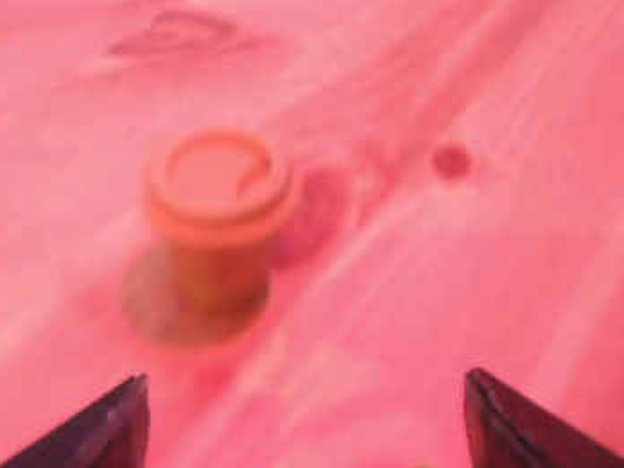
depth at pixel [379, 320]:
17 cm
depth at pixel [468, 110]:
22 cm
real distance pixel [173, 192] to pixel [208, 167]:
1 cm
pixel [208, 167] observed depth:
15 cm
farther of pixel [173, 192] and pixel [135, 40]:
pixel [135, 40]
pixel [0, 323] ↔ pixel [468, 110] distance:
13 cm
pixel [352, 269] distance from viewpoint:
18 cm
estimated 3D distance, pixel [352, 269] to pixel [135, 40]:
10 cm
